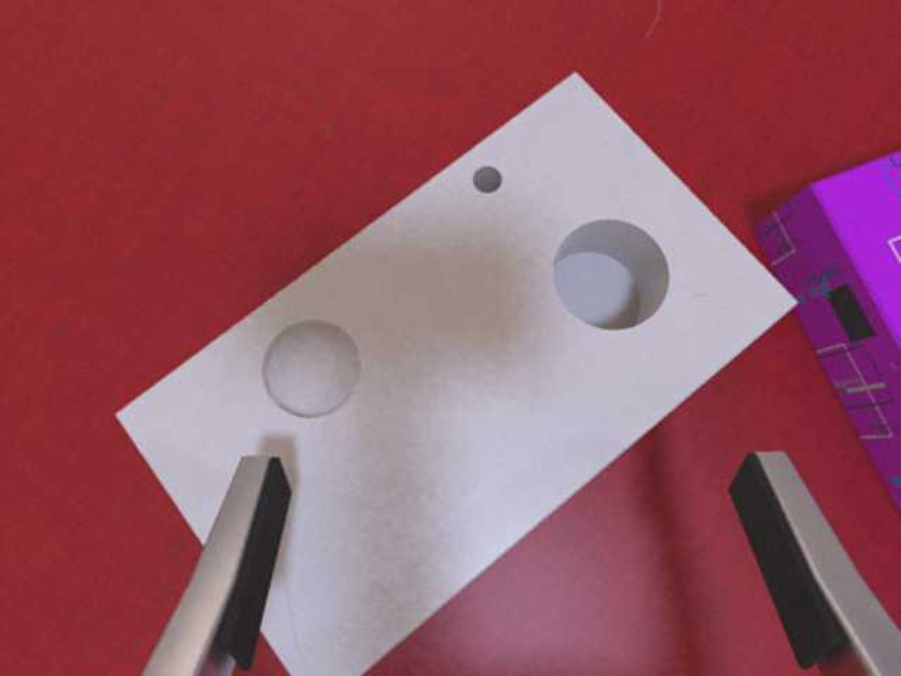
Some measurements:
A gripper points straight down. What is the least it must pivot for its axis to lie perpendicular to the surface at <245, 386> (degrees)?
0 degrees
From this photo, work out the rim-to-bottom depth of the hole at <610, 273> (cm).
2 cm
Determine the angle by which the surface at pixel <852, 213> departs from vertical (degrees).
90 degrees
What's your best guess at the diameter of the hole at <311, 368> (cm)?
2 cm
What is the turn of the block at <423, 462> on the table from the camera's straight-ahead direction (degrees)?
56 degrees
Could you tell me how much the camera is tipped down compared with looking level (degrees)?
78 degrees
